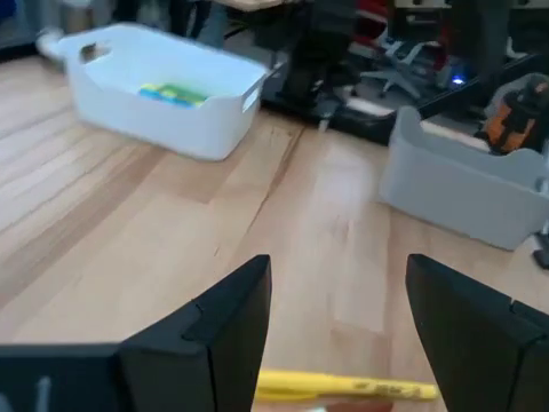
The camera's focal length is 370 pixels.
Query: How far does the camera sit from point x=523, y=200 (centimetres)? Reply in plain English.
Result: It's 36.5 centimetres away.
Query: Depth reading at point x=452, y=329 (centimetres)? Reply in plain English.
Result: Looks like 7.6 centimetres.
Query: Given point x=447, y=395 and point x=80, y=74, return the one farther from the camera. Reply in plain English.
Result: Point x=80, y=74 is further.
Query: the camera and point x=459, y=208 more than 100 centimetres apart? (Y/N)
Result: N.
